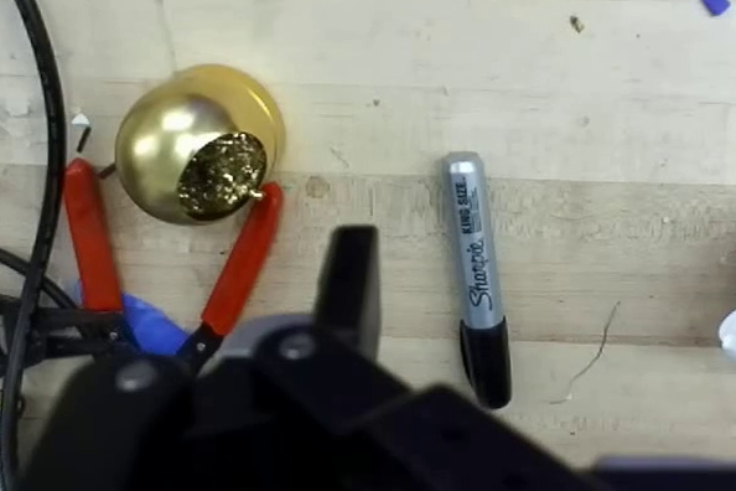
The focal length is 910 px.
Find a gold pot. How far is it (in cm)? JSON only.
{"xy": [200, 139], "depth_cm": 38.8}
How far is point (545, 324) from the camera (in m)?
0.487
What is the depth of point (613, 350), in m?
0.492
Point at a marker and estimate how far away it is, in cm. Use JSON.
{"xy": [486, 356], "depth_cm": 47.0}
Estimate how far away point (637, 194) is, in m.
0.464
